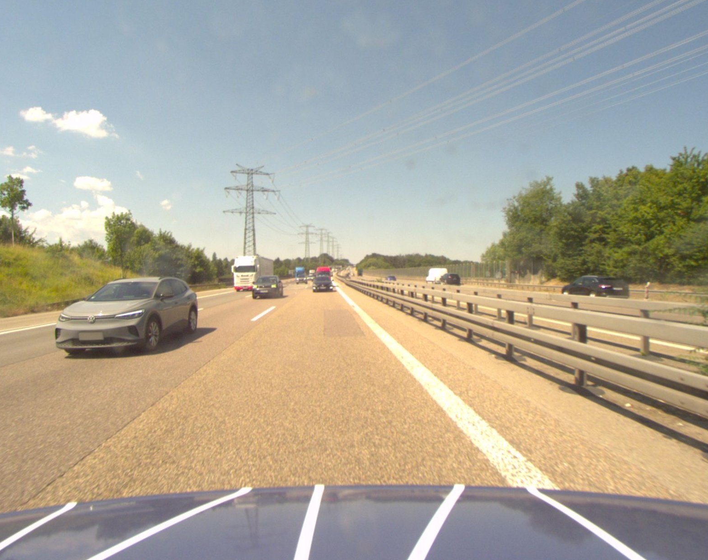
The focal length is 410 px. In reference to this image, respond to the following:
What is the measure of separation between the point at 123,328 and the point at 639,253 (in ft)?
140

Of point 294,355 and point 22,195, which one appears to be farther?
point 22,195

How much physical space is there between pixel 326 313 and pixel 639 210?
3622 centimetres

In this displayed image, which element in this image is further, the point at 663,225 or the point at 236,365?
the point at 663,225

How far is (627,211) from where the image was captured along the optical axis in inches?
1629

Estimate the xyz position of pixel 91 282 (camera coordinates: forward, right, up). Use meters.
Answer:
(31.63, -21.43, -0.21)

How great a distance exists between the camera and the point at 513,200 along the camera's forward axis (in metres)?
58.6

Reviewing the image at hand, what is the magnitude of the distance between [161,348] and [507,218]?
57728mm

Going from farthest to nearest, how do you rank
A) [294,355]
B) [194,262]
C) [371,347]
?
[194,262] → [371,347] → [294,355]

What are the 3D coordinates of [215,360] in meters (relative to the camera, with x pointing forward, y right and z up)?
(8.12, -2.87, -1.62)

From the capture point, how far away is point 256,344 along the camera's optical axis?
32.4ft

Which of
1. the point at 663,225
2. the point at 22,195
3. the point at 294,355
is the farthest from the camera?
the point at 663,225

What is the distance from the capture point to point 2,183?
30.9m

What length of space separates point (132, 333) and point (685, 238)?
39952mm

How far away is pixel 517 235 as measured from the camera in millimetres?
56720

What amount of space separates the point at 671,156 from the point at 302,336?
1675 inches

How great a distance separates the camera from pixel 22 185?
104 ft

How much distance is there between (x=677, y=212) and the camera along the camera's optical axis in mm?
43288

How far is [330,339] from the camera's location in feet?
34.2

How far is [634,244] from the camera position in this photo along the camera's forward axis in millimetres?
39904

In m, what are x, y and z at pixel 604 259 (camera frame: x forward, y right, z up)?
(43.64, 24.57, 2.05)

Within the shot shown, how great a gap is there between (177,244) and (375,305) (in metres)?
45.7

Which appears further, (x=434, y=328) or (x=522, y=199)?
(x=522, y=199)
